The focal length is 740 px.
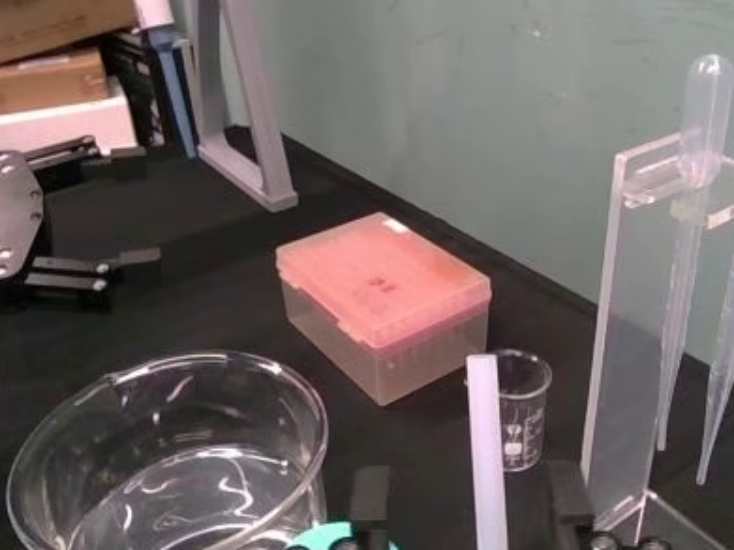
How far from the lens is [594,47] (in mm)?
745

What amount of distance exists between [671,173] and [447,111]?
0.788 meters

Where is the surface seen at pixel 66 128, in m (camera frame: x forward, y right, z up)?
(1.641, -0.651, 0.320)

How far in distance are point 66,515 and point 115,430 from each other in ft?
0.113

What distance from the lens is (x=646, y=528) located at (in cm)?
32.9

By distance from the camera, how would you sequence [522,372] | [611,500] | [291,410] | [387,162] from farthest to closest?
[387,162]
[522,372]
[611,500]
[291,410]

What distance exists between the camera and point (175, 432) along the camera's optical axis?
0.926 ft

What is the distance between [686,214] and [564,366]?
0.220 m

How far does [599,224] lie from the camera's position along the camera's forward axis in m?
0.829

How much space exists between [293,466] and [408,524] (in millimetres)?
102

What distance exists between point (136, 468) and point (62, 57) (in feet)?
5.418

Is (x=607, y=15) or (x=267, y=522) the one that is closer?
(x=267, y=522)

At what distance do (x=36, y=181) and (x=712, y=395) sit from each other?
324 millimetres

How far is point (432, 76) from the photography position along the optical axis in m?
1.000

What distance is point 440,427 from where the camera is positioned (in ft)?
1.328

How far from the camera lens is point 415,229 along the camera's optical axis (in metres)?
0.601

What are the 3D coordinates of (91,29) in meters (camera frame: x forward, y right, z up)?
(1.746, -0.643, 0.576)

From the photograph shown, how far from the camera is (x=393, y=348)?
0.402 metres

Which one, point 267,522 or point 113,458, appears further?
point 113,458

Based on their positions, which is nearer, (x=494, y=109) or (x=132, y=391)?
(x=132, y=391)

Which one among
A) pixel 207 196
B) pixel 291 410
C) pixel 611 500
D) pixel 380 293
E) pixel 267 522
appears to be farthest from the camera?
pixel 207 196

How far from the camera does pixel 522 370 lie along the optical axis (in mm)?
375

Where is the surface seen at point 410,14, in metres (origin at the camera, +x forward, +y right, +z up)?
(0.992, 0.059, 0.357)
